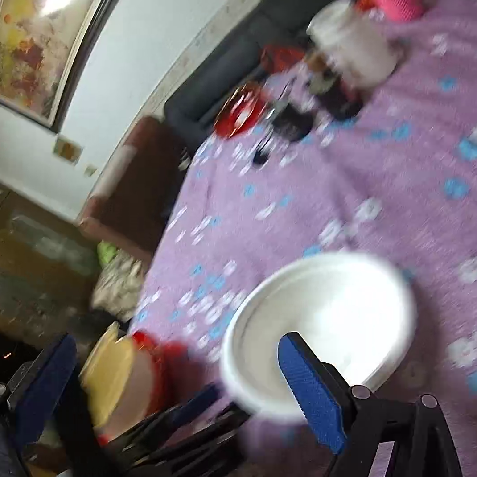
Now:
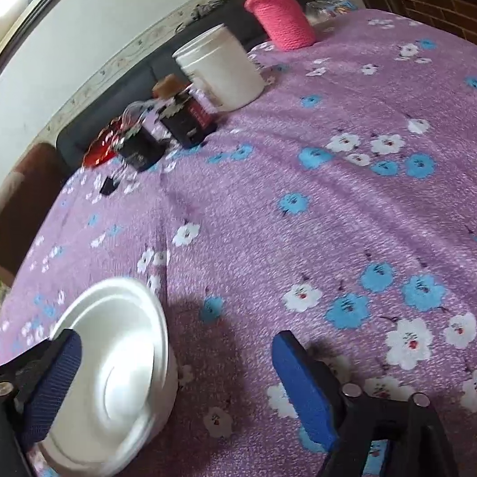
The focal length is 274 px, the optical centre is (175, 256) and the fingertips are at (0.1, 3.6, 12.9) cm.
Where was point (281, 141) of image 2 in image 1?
[436, 125]
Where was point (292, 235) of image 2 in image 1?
[460, 216]
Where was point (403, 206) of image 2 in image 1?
out of view
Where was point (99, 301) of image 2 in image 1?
[308, 271]
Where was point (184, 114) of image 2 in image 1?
[336, 90]
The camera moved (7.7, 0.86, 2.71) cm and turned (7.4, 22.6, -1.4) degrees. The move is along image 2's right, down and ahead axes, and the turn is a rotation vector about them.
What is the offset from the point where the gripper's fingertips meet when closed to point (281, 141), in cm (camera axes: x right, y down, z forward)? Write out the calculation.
Same point in image 1: (436, 125)
Lens distortion: too large to triangulate
Depth by eye ≈ 21.2 cm
Right of the camera ≈ 9.3 cm
Down from the camera ≈ -10.1 cm
Offset = (right, down, depth) - fingertips = (9.3, -10.1, 21.2) - (0.1, 3.6, 12.9) = (9.2, -13.7, 8.3) cm
Would the fingertips close on that exact spot? no
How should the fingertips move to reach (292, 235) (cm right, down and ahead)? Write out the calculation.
Same point in image 1: (460, 216)
Lens distortion: too large to triangulate
Depth by eye ≈ 16.4 cm
Right of the camera ≈ 7.5 cm
Down from the camera ≈ -1.4 cm
Offset = (right, down, depth) - fingertips = (7.5, -1.4, 16.4) - (0.1, 3.6, 12.9) = (7.4, -5.0, 3.5) cm
Would the fingertips close on that exact spot? no
